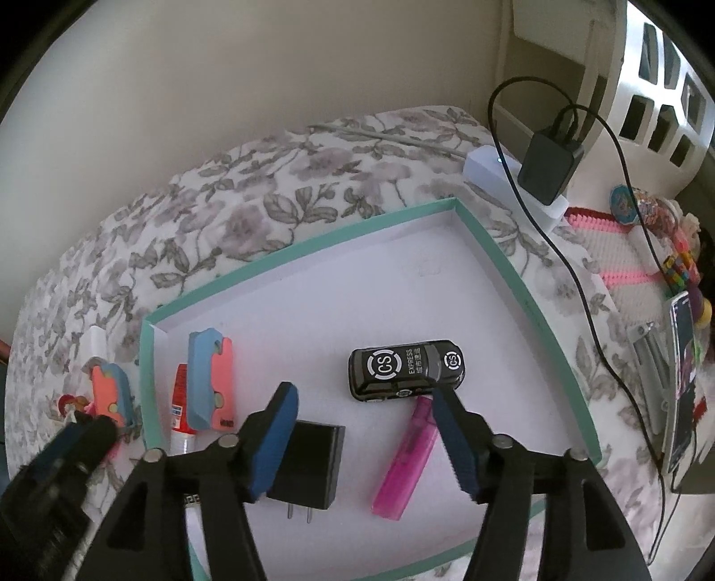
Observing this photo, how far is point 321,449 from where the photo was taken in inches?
5.28

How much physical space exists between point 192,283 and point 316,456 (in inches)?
7.78

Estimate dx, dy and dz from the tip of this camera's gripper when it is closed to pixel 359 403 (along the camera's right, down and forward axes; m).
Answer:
(-0.003, 0.020, 0.042)

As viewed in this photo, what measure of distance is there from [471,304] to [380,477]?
0.136 m

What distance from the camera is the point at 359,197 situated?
249 millimetres

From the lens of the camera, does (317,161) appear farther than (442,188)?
Yes

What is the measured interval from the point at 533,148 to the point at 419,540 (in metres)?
0.307

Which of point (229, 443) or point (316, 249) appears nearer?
point (229, 443)

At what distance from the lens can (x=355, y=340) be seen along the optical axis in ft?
0.622

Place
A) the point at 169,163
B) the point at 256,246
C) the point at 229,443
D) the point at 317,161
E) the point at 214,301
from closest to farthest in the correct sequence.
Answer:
the point at 229,443 → the point at 214,301 → the point at 256,246 → the point at 317,161 → the point at 169,163

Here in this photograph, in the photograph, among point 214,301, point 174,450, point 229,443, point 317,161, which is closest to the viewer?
point 229,443

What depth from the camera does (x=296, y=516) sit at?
141 millimetres

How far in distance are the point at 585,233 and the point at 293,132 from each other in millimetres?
412

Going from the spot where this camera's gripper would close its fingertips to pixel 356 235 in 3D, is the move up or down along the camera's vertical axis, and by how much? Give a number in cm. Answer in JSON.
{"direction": "up", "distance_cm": 9.8}

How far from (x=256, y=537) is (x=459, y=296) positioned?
23.2 cm

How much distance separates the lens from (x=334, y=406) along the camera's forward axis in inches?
6.76

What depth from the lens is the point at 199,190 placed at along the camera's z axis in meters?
0.297

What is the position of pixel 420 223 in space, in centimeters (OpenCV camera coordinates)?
(4.8, -7.6, 21.6)

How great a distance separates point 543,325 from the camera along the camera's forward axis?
0.156 metres

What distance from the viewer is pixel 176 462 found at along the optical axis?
0.061 m

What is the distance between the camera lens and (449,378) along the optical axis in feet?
0.510

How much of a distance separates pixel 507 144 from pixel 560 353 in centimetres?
41.1

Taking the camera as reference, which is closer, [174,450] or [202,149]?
[174,450]

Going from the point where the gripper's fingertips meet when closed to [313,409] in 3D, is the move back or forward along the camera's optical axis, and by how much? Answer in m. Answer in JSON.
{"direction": "forward", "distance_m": 0.043}

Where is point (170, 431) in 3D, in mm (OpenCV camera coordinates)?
(-154, 93, 166)

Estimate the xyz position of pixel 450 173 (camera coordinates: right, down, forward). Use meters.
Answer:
(0.096, -0.155, 0.261)

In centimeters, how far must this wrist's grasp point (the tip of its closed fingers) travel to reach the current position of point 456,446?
5.7
